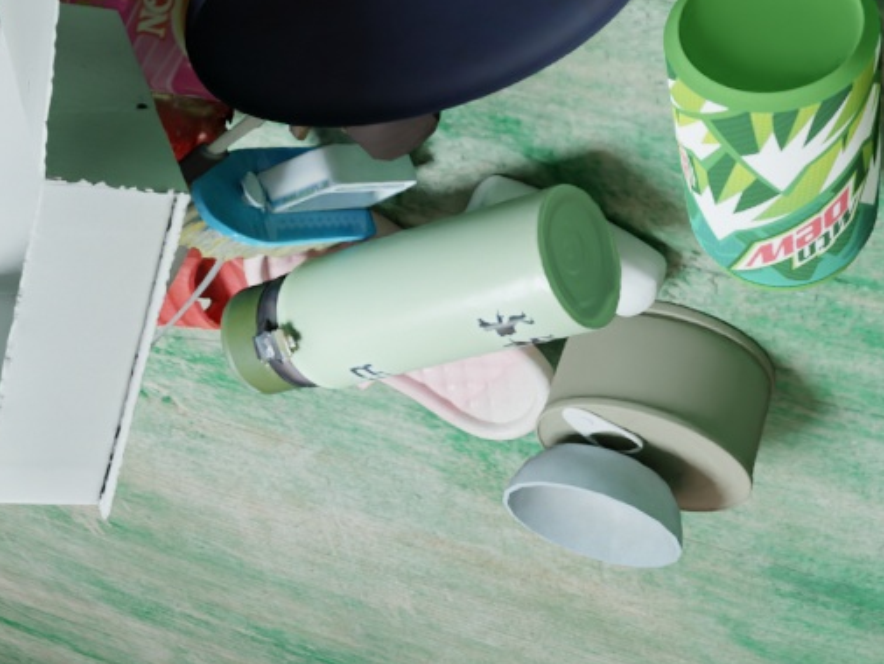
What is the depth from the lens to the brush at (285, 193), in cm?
85.1
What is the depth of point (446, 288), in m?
0.830
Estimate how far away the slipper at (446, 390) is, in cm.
98.4
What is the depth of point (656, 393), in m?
0.915
